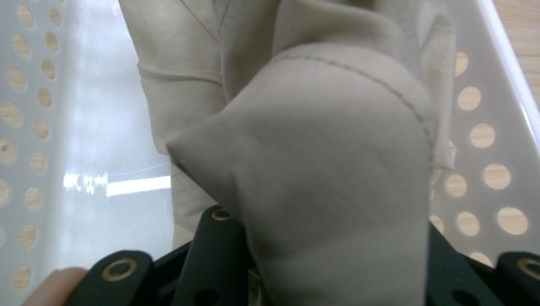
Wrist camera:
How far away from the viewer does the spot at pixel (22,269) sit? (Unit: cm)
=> Approx. 9.8 cm.
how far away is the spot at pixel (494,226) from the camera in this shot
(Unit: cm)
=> Approx. 9.1 cm.
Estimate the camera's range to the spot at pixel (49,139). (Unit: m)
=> Approx. 0.117 m.
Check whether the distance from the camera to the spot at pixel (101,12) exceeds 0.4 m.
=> No.
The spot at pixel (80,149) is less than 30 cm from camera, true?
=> Yes.
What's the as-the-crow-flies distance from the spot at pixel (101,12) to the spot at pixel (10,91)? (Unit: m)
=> Approx. 0.073 m.
